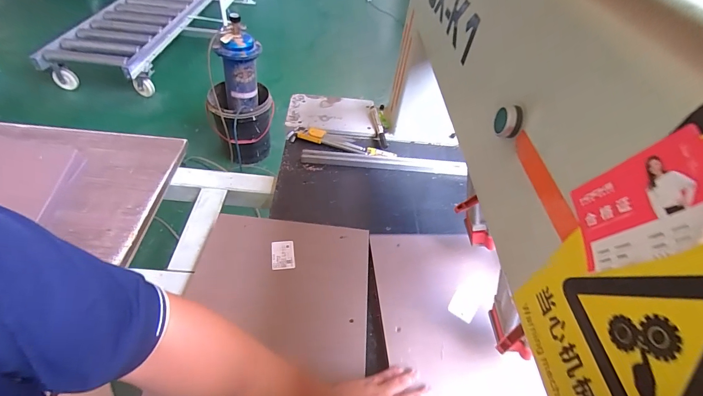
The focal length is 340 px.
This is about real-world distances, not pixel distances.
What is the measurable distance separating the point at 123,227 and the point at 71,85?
84.67 inches

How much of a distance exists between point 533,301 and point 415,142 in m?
0.716

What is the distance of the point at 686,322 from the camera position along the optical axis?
0.519ft

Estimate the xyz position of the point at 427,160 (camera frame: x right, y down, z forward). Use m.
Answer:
(0.190, -0.094, 0.860)

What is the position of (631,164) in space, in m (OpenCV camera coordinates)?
(0.154, -0.018, 0.191)

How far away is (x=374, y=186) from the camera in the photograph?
797 millimetres

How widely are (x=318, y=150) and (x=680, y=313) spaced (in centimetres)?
74.6

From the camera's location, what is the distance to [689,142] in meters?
0.163

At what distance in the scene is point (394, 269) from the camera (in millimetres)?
632

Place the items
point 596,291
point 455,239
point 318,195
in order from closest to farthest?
1. point 596,291
2. point 455,239
3. point 318,195

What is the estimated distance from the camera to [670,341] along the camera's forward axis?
6.49 inches

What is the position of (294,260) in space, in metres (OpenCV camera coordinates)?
(-0.104, 0.114, 0.610)

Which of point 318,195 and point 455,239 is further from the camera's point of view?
point 318,195

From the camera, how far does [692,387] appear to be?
154 mm

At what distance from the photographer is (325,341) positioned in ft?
1.732

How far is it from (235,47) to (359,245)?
1292 millimetres

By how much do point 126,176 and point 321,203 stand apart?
0.429 meters

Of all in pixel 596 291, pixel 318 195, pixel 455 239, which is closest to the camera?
pixel 596 291

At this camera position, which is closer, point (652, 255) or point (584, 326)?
point (652, 255)

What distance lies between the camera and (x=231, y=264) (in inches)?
24.52

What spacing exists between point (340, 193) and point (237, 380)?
488 millimetres

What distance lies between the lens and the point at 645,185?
18.3 centimetres

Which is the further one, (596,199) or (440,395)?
(440,395)
